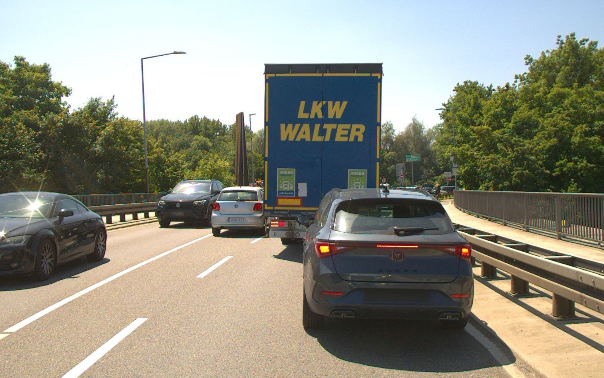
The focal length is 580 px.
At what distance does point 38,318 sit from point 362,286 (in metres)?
3.85

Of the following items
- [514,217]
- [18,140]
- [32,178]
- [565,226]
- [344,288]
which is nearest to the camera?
[344,288]

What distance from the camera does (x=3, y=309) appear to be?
23.6 ft

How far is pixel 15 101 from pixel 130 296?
29289mm

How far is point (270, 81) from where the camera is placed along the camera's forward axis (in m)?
12.8

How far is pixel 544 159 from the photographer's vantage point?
4434 cm

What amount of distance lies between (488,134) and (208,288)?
43.8 m

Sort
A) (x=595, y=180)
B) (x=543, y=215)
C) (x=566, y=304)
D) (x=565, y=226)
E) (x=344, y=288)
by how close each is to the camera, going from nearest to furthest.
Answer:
1. (x=344, y=288)
2. (x=566, y=304)
3. (x=565, y=226)
4. (x=543, y=215)
5. (x=595, y=180)

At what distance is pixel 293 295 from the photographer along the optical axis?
26.7ft

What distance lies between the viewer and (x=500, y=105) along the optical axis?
169 feet

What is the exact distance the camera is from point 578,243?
11975 millimetres

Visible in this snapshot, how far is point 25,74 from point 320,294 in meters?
33.3

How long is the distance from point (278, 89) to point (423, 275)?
8111 mm

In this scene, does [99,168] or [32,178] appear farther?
[99,168]

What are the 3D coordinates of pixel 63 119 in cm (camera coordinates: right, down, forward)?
(-1288, -359, 3126)

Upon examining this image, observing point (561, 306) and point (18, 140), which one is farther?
point (18, 140)

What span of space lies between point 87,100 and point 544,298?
3330 centimetres

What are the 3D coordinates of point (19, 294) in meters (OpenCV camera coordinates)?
(-3.90, 1.39, 8.02)

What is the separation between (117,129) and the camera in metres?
33.2

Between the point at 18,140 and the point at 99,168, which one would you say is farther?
the point at 99,168

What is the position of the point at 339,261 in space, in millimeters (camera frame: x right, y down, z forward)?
(345, 645, 5454)

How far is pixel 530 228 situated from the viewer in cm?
1576

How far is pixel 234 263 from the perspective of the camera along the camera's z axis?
1142 centimetres
